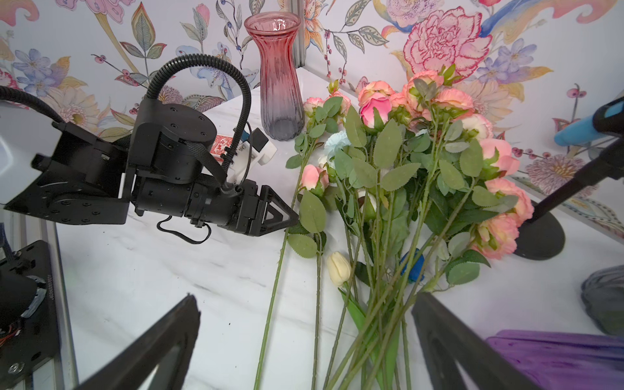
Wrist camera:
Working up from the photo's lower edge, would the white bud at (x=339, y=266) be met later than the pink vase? No
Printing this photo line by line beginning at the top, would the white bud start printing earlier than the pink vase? No
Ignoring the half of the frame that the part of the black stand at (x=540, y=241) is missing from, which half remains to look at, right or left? Right
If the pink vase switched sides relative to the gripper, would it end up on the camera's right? Yes
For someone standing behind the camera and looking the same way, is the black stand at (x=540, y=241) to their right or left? Right
